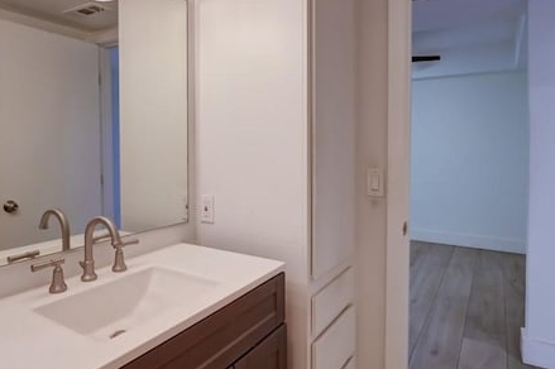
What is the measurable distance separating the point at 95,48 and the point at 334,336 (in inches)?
60.4

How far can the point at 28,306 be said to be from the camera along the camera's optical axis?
967mm

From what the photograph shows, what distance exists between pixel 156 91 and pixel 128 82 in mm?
136

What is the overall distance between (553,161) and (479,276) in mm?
1976

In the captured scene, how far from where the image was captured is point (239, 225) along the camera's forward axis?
5.26 feet

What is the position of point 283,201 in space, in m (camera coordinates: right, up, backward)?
(0.02, -0.06, -1.49)

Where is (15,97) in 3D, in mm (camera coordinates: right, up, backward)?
(-822, 271, -1079)

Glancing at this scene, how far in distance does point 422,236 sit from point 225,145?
176 inches

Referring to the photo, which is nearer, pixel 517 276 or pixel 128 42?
pixel 128 42

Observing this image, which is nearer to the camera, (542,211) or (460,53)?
(542,211)

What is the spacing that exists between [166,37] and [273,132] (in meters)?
0.64

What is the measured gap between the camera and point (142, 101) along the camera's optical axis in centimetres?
152

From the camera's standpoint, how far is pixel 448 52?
3930mm

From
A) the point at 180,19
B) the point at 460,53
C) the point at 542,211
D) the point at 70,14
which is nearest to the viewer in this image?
the point at 70,14

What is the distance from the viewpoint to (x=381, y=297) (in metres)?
1.95

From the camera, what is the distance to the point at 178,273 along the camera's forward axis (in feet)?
4.26

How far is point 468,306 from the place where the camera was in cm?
334

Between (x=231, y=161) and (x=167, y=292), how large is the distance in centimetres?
58

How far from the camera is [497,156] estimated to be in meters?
4.90

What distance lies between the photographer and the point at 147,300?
4.24 ft

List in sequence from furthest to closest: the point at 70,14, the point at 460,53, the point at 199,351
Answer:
1. the point at 460,53
2. the point at 70,14
3. the point at 199,351

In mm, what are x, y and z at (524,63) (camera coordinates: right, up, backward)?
(2583, 1298, -4196)

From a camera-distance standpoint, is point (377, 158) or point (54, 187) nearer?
point (54, 187)
